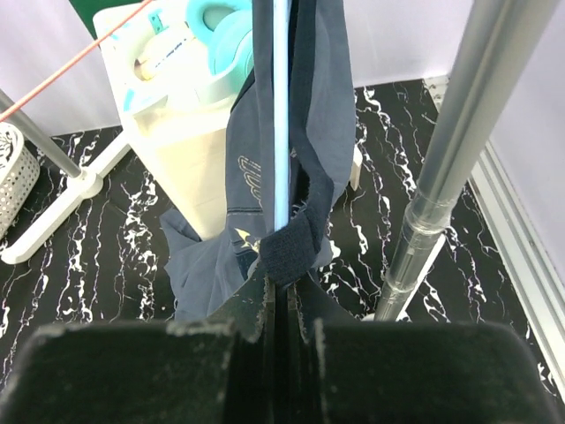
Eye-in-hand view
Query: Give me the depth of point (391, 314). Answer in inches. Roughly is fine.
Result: 14 inches
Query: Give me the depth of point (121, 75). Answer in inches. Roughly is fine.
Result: 15 inches
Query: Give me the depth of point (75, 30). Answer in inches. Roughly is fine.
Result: 22 inches
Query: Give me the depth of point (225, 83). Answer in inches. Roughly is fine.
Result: 14 inches
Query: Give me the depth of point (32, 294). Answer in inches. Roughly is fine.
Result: 23 inches
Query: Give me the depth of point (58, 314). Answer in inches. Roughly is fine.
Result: 22 inches
